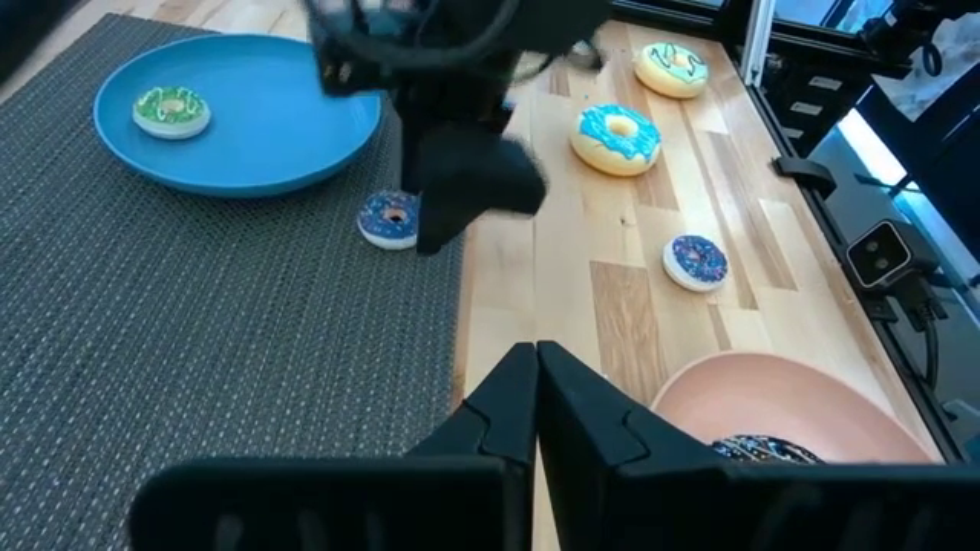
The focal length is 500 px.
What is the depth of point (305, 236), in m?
0.34
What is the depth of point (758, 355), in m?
0.33
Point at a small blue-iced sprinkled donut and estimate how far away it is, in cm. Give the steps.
Location: (614, 135)
Opposite edges: (578, 123), (656, 157)
Size in pixels = √((656 − 578)² + (157 − 123)²) = 85 px
Real size ≈ 7.7 cm
Distance = focal length × real size / size in pixels = 500 × 7.7 / 85 = 45.3 cm
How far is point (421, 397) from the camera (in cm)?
28.9
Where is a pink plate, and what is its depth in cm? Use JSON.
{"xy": [740, 392], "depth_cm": 32.3}
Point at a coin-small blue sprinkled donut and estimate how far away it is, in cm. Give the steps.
Location: (695, 262)
Opposite edges: (663, 264), (726, 264)
Size in pixels = 726 − 663 = 63 px
Real size ≈ 5.0 cm
Distance = focal length × real size / size in pixels = 500 × 5.0 / 63 = 39.7 cm
